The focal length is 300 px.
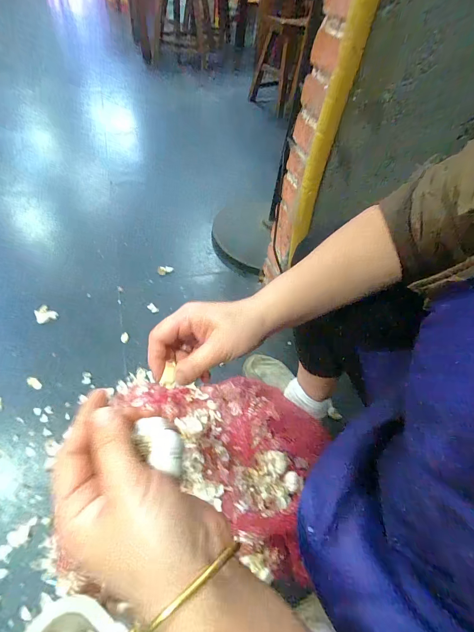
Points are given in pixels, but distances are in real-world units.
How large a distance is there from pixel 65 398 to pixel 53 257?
53.6 cm

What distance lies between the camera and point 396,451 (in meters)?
0.364

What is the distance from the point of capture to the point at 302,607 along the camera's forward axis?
49.4 cm

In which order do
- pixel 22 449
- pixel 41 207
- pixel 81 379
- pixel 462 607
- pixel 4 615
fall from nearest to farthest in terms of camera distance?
pixel 462 607, pixel 4 615, pixel 22 449, pixel 81 379, pixel 41 207

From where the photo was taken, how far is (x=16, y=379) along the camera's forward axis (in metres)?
0.721

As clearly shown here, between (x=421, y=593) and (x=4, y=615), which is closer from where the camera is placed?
(x=421, y=593)

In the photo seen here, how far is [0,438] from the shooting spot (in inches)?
25.48

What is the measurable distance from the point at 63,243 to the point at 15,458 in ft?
2.387

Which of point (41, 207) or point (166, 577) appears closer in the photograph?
point (166, 577)

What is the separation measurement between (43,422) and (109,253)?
1.957 ft

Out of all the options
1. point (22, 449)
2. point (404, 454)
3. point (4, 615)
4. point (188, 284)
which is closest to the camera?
point (404, 454)

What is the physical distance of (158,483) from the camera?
0.173 m

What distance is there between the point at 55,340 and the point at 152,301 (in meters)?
0.273

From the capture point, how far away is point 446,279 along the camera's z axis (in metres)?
0.253

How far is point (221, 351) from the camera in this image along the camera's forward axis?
287mm

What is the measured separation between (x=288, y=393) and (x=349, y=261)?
412 millimetres

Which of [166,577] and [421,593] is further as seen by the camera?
[421,593]

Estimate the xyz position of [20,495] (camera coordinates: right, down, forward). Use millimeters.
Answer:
(-419, 349, 589)

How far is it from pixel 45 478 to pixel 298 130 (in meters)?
0.869

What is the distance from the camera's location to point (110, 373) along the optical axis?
774 millimetres

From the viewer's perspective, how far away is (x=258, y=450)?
64.3 cm

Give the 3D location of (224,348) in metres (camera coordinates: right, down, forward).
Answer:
(-0.012, 0.031, 0.287)

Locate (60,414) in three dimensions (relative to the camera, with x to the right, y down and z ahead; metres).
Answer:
(-0.402, 0.225, 0.694)
